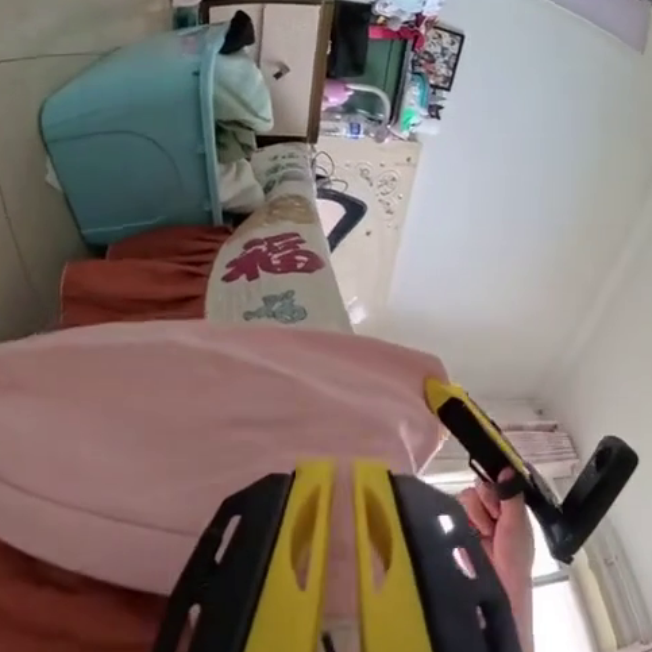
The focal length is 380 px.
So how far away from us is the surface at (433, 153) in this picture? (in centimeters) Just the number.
229.3
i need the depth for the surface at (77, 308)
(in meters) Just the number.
0.652
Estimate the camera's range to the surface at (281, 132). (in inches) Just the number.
64.0
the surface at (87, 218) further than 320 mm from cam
yes
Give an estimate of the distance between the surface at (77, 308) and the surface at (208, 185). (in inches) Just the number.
13.6
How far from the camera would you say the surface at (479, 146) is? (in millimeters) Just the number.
2267
